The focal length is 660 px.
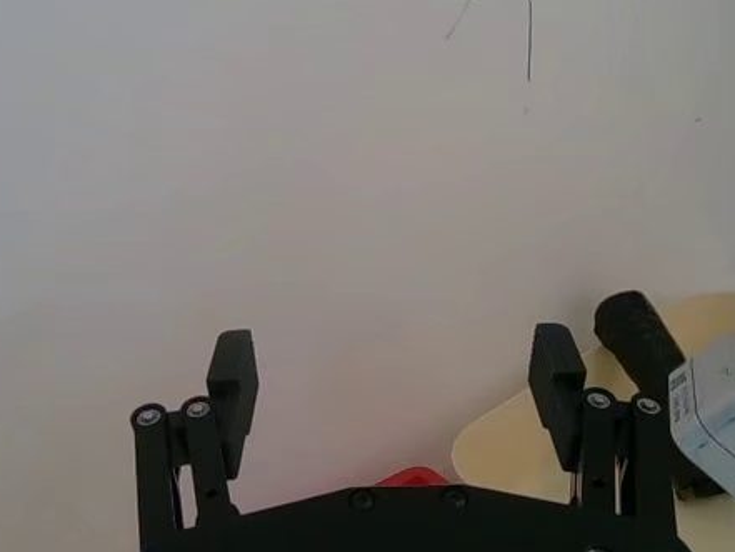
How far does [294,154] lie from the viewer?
15.33 inches

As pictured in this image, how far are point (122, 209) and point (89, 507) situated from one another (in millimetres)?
169

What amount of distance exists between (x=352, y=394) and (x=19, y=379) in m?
0.213

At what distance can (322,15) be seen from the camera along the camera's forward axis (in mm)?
376

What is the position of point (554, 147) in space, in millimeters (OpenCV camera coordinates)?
(146, -101, 510)

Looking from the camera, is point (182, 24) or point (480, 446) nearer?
point (182, 24)

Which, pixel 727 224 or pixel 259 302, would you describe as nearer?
pixel 259 302

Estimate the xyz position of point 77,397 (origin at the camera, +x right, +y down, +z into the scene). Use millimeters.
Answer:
(-155, 65, 352)

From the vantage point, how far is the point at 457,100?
447 mm

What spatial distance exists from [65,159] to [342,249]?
0.175 meters

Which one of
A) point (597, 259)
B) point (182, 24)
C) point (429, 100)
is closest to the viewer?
point (182, 24)

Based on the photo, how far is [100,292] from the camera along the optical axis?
1.139 feet

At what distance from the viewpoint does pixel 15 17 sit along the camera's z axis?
11.53 inches

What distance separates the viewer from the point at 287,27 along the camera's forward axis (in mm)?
366

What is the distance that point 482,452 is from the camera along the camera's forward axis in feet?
1.624

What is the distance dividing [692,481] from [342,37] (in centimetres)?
39.7

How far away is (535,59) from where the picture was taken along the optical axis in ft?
1.564

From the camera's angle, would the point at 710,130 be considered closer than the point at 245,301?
No

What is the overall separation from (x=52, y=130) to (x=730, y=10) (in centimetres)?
58.8

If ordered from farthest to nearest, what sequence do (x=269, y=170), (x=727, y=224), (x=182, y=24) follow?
(x=727, y=224)
(x=269, y=170)
(x=182, y=24)

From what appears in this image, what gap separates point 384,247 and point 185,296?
0.456 feet

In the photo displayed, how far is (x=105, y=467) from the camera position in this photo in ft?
1.214

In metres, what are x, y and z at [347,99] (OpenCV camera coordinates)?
(-0.012, -0.108, 0.400)
